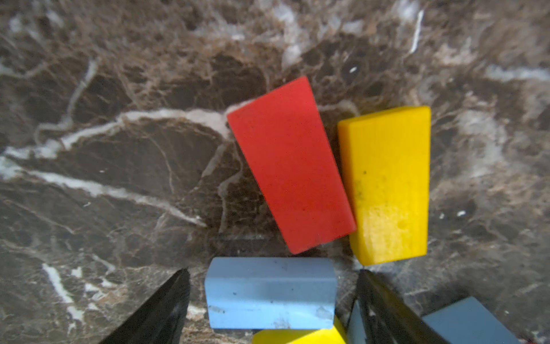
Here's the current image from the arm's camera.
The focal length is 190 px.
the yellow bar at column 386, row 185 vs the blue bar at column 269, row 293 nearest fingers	The blue bar.
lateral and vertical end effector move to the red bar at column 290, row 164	Right: 0.6 centimetres, then up: 5.8 centimetres.
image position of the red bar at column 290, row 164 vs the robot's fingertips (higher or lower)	Higher.
